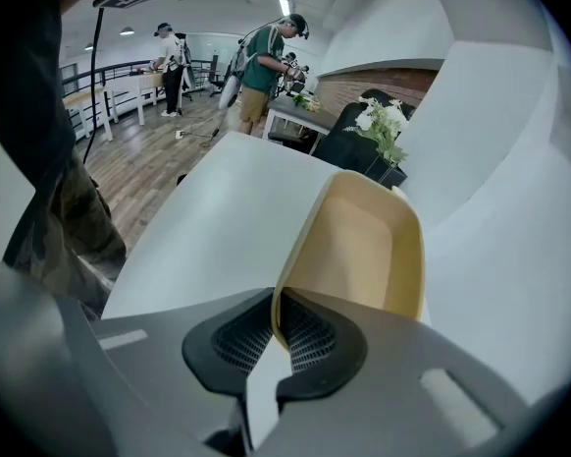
the spot at (233,128) ↔ the container at (359,248) distance ... 258.5 centimeters
the spot at (255,286) compared to the spot at (233,128), nearer ... The spot at (255,286)
the container at (359,248) distance from lens ... 15.8 centimeters
estimated depth of the spot at (181,282) ... 15.3 centimeters
distance between the spot at (255,286) and the spot at (405,221) ... 20.0 centimeters
the spot at (371,272) distance from viewpoint ... 15.6 centimeters
